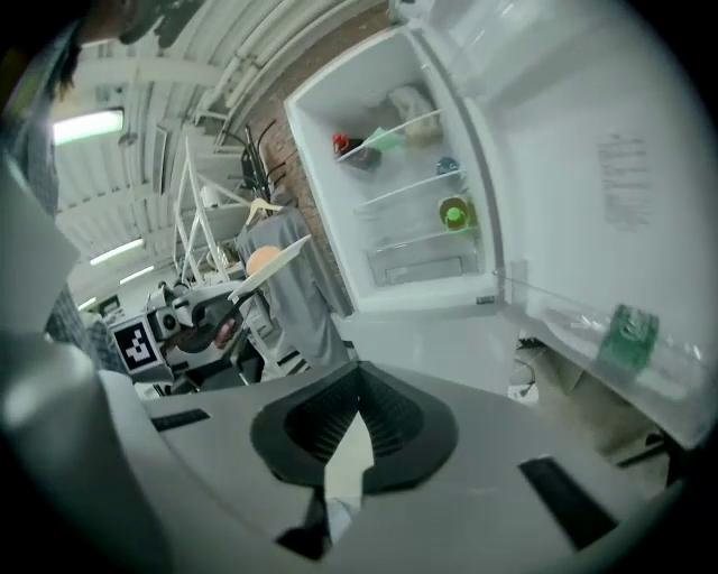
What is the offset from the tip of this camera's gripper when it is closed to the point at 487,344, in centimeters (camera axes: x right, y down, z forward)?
(33.0, 10.1, 25.1)

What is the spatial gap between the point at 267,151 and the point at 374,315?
5.348 ft

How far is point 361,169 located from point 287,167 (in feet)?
2.68

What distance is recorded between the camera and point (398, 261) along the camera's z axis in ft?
1.87

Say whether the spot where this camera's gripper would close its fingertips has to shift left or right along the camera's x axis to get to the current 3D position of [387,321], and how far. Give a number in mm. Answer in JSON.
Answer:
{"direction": "right", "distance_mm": 86}

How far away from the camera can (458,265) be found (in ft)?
1.58

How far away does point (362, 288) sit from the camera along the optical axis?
59.9 centimetres

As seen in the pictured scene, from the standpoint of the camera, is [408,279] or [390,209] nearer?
[408,279]

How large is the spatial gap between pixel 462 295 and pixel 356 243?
38.8 centimetres

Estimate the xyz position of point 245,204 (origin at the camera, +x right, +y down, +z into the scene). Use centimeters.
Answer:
(-84.4, -58.5, 104.0)

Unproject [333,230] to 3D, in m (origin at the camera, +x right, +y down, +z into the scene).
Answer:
(-0.083, -0.169, 0.515)

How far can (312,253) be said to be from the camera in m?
0.74

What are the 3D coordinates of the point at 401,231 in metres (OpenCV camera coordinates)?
(0.207, -0.266, 0.824)

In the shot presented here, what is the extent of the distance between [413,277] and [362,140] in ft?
1.77

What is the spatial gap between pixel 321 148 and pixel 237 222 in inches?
51.91

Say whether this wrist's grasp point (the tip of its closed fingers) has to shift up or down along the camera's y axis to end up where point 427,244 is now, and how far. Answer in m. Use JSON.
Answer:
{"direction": "up", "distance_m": 0.176}

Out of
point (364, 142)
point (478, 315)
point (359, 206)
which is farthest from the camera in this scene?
point (359, 206)

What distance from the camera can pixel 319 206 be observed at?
50.2 centimetres

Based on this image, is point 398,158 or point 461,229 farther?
point 398,158

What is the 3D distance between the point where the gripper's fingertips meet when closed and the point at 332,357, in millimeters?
892

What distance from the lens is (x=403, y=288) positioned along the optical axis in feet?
1.83

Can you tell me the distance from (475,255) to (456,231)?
3.68 inches

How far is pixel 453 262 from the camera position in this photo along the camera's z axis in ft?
1.59

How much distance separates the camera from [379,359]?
1.827ft

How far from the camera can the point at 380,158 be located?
69.7 centimetres

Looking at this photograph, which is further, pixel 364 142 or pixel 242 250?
pixel 242 250

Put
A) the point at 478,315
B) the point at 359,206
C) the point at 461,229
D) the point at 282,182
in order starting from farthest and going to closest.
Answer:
1. the point at 282,182
2. the point at 359,206
3. the point at 461,229
4. the point at 478,315
